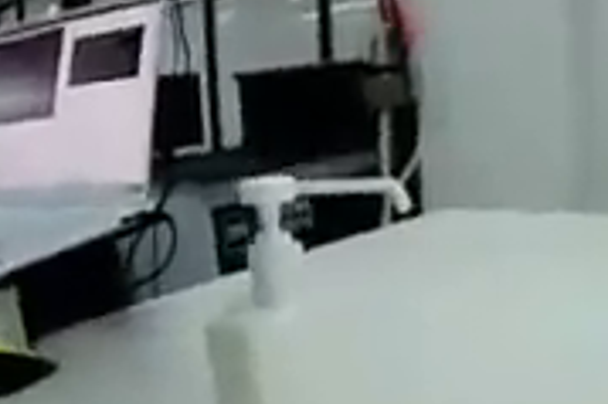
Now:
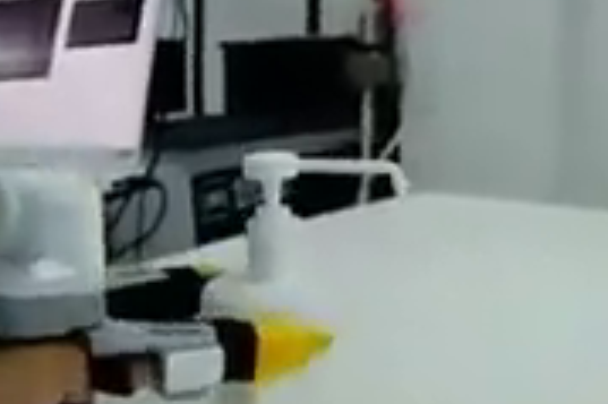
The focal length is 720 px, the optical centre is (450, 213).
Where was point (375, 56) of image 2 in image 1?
[388, 77]
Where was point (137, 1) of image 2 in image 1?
[136, 35]
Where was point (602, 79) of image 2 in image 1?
out of view
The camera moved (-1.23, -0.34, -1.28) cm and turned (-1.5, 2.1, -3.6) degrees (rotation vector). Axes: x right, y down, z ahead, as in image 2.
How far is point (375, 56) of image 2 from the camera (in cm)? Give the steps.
In image 1: (388, 77)
Lens distortion: small
Without the rotation = (388, 77) rotated by (1.5, -2.1, 3.6) degrees = (370, 52)
Parallax in x = 370 - 375 = -5 px, too small to triangulate
Depth ≈ 311.7 cm
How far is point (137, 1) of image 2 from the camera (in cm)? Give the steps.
In image 1: (136, 35)
Lens distortion: too large to triangulate
Depth ≈ 75.2 cm
